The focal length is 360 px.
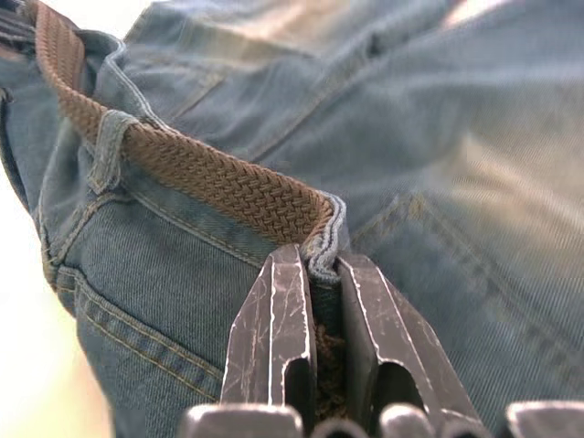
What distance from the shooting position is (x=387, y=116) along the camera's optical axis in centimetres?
19.9

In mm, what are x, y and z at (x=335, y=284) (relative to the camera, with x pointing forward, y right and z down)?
(80, 10, 15)

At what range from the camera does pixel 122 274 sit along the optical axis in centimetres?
13.7

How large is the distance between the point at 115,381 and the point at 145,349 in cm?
1.4

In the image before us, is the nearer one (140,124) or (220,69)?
(140,124)

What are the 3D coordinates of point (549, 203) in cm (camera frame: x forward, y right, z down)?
(15.8, 11.5, -0.7)

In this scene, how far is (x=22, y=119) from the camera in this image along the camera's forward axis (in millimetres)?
219

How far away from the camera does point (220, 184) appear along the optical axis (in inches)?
5.20

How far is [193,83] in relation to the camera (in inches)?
10.39

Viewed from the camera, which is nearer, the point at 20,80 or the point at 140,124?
the point at 140,124

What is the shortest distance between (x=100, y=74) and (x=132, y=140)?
10.8cm

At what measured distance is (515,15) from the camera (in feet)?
0.80

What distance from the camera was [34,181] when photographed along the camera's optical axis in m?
0.19

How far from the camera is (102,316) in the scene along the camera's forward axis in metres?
0.13

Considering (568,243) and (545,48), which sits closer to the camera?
(568,243)

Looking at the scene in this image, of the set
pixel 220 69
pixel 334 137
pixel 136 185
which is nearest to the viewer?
pixel 136 185

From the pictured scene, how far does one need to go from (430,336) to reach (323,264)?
0.093 ft

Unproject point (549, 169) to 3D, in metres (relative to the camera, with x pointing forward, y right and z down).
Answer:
(0.169, 0.123, -0.024)

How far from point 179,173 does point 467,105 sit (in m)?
0.16

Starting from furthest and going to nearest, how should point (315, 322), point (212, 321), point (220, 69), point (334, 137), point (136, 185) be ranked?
point (220, 69) → point (334, 137) → point (136, 185) → point (212, 321) → point (315, 322)

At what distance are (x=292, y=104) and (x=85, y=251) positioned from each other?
14.1cm

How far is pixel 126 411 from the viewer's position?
115 mm

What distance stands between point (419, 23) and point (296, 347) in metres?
0.27
